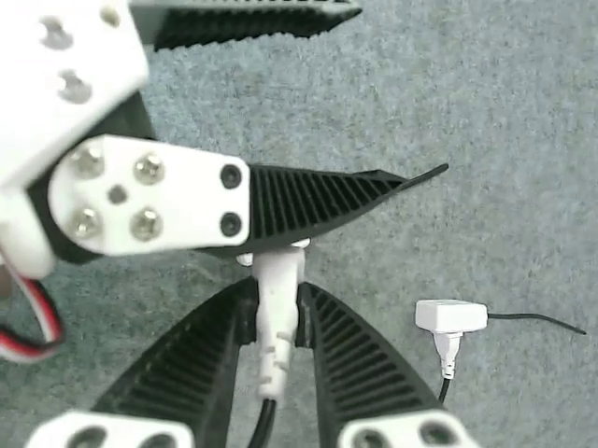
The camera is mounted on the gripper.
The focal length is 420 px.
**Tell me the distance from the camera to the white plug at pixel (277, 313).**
Roughly 4.8 inches.

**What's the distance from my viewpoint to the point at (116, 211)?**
Roughly 2.8 inches.

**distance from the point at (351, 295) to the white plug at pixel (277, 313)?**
Roughly 7.8 inches.

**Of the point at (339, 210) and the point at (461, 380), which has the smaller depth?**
The point at (339, 210).

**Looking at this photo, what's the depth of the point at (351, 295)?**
Roughly 12.4 inches.

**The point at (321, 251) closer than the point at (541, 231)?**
Yep.

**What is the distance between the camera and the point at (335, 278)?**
Roughly 12.2 inches.

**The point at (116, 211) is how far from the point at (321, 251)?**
Roughly 9.4 inches.

